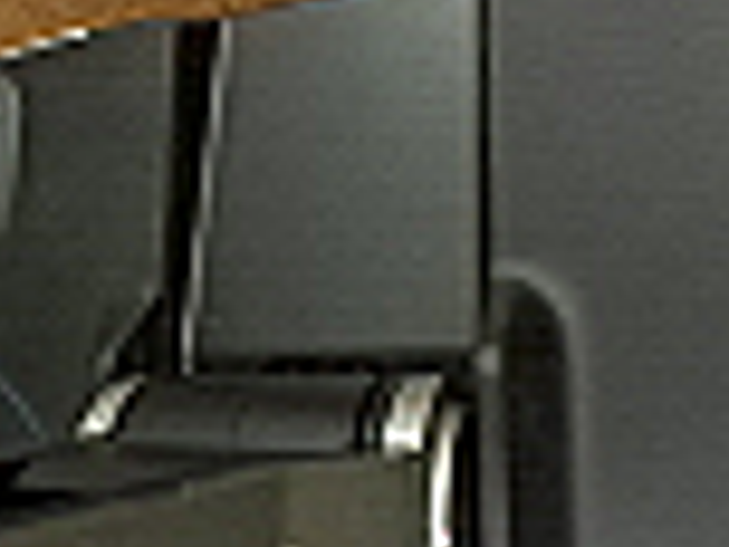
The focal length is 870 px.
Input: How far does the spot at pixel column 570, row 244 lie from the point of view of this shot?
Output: 42.9 cm
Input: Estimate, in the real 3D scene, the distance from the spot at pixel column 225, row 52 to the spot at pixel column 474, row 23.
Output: 15.9 cm
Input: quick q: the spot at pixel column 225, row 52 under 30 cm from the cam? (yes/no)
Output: No
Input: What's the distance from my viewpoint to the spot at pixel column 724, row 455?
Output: 40.3 cm
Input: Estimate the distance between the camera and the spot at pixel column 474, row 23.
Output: 50.9 cm
